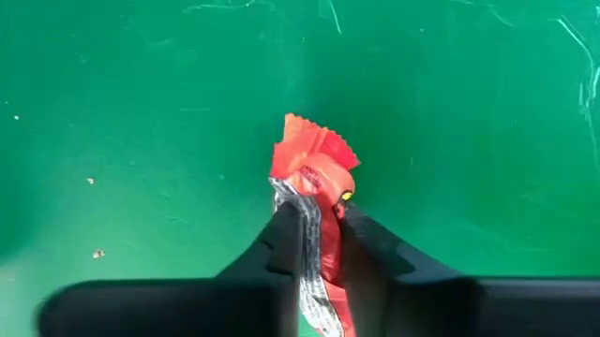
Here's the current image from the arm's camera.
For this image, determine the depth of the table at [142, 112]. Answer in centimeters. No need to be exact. Around 10 cm.
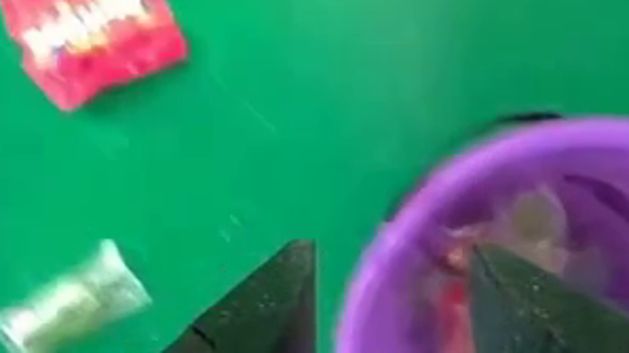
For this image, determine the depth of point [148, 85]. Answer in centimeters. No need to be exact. Around 35 cm.
